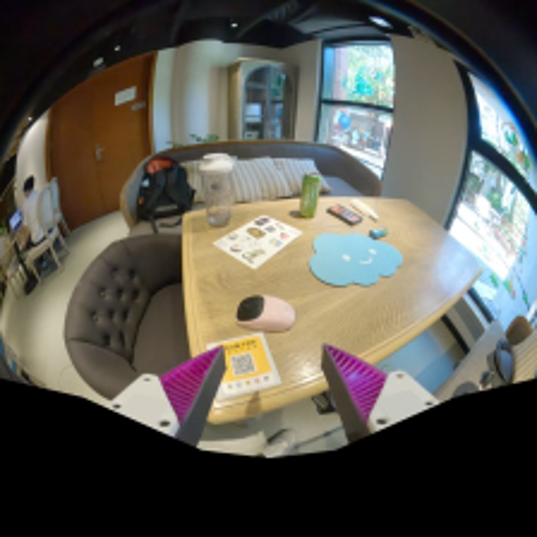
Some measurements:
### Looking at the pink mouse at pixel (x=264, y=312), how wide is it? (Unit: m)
0.063m.

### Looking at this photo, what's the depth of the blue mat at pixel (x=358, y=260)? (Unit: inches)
20.4in.

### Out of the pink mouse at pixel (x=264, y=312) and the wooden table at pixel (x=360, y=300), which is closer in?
The pink mouse.

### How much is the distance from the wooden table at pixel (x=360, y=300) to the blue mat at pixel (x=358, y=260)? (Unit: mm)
142mm.

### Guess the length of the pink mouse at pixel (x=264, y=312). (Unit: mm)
97mm.

